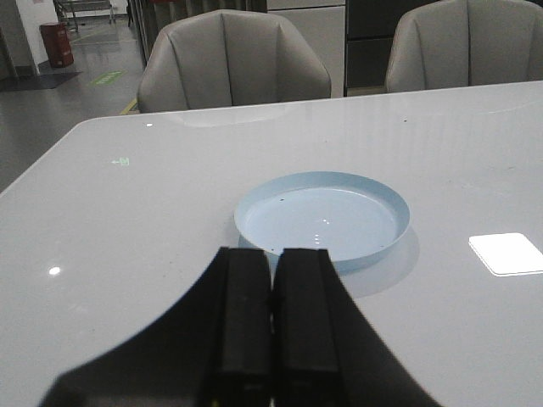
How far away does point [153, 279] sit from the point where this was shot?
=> 39.2 centimetres
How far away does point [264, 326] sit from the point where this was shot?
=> 8.4 centimetres
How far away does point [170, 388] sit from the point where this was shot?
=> 6.3 centimetres
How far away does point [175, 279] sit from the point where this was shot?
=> 39.0 centimetres
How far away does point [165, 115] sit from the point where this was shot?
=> 86.4 centimetres
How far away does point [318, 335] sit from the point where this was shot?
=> 8.0 centimetres
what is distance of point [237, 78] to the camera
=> 113.2 centimetres
